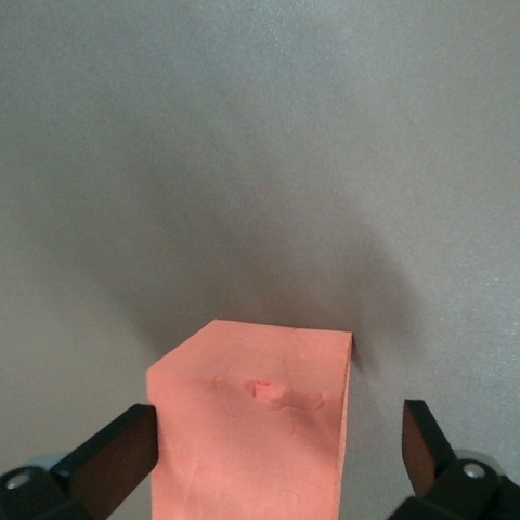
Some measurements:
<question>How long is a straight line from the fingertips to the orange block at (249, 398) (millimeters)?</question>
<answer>39 mm from the fingertips.</answer>
